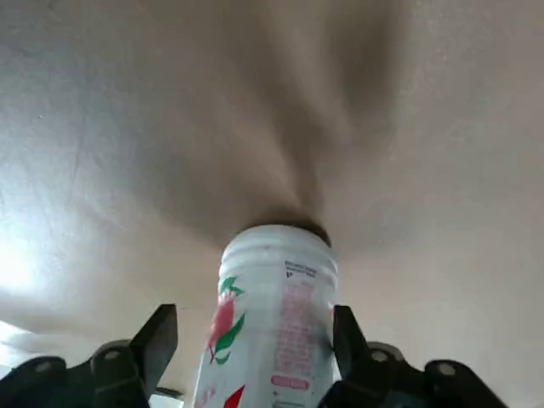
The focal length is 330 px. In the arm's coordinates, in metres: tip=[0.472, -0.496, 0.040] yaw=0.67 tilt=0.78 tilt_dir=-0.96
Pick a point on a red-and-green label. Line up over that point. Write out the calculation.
Red-and-green label: at (277, 306)
Where the gripper would land: (264, 233)
Error right in the picture ≈ 0.010 m
Error up in the picture ≈ 0.018 m (as if seen from straight overhead; perspective puts the point's pixel below the landing spot)
Picture right, in the arm's axes = (cos(yaw), sin(yaw)) = (cos(0.67), sin(0.67)) = (0.784, 0.621)
Picture up, in the arm's axes = (-sin(yaw), cos(yaw)) = (-0.621, 0.784)
Move = error right × picture right + error up × picture up = 0.010 × (0.784, 0.621) + 0.018 × (-0.621, 0.784) = (-0.003, 0.020) m
Target = tip + move = (0.472, -0.496) + (-0.003, 0.020) = (0.469, -0.476) m
Distance to move = √((-0.003)² + 0.020²) = 0.02022 m
Lined up already (within 0.02 m)? 0.02022 ≥ 0.02, so no
